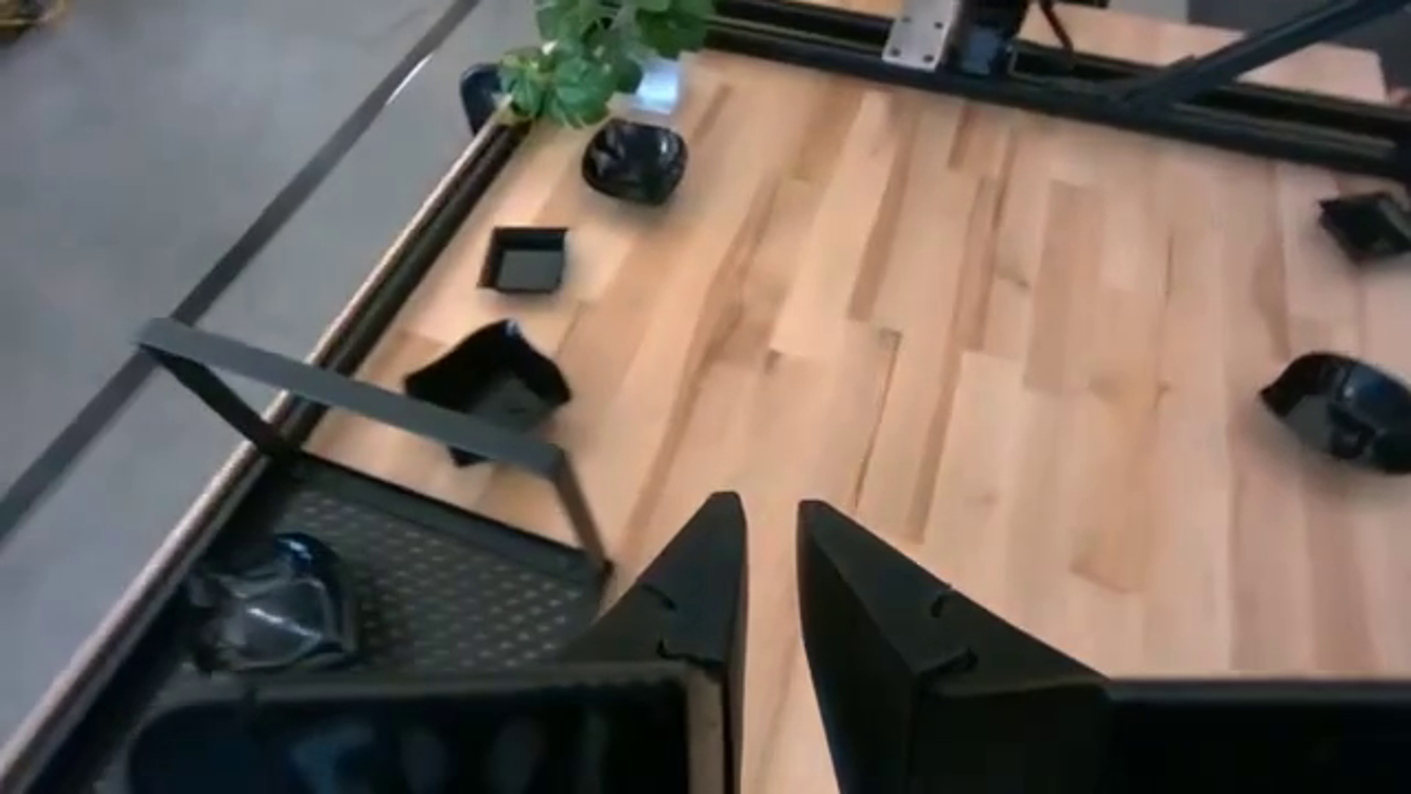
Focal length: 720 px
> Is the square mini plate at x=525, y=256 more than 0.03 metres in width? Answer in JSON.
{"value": true}
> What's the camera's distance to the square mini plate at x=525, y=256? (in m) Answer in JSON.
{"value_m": 0.551}
